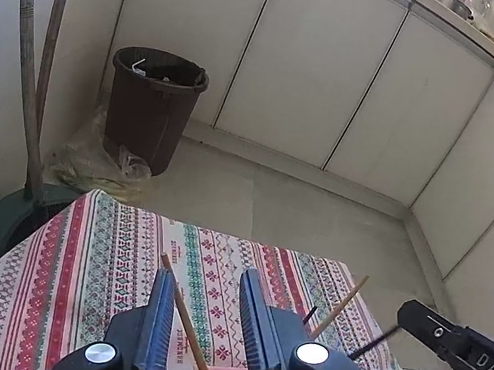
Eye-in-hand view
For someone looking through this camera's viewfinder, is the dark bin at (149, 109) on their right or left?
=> left
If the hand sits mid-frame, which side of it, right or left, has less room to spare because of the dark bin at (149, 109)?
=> left
